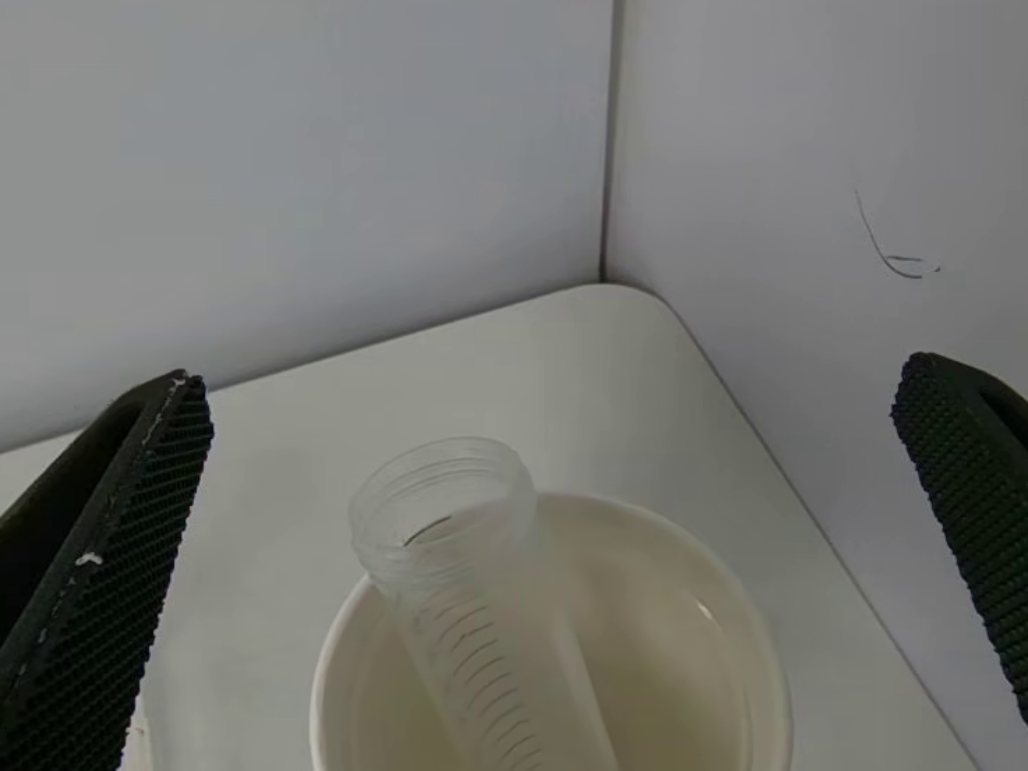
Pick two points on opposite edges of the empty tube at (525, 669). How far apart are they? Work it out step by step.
Physical size ≈ 2.8 cm
Endpoints: (436, 703), (579, 650)
Size in the image = √((579 − 436)² + (703 − 650)²) = 153 px
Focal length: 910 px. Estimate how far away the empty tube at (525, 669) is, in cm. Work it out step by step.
Distance from the camera = focal length × physical size ÷ size in the image = 910 × 2.8 ÷ 153 = 16.7 cm
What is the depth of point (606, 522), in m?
0.169
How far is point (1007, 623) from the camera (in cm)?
9.8
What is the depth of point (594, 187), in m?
0.324
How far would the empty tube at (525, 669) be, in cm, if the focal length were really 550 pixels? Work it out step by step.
Distance from the camera = focal length × physical size ÷ size in the image = 550 × 2.8 ÷ 153 = 10.1 cm
